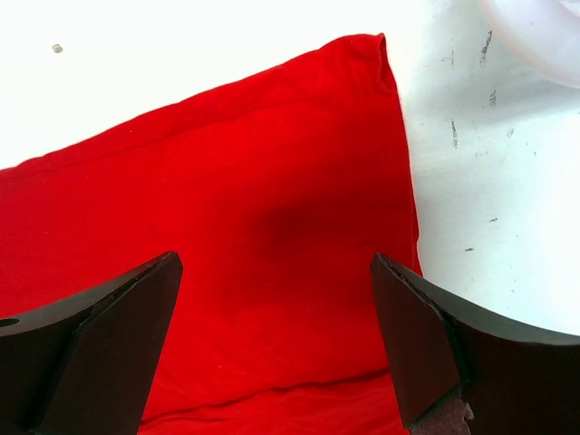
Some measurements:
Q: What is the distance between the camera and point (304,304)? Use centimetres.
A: The camera is 23.5 centimetres from point (304,304).
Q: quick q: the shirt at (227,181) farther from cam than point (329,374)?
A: nope
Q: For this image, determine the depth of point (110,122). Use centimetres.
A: The camera is 21.2 centimetres from point (110,122).
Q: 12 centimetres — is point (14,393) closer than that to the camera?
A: yep
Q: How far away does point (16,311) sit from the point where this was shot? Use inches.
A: I'd say 10.6 inches.
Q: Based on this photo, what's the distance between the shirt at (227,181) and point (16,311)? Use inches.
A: Straight line: 8.0 inches.
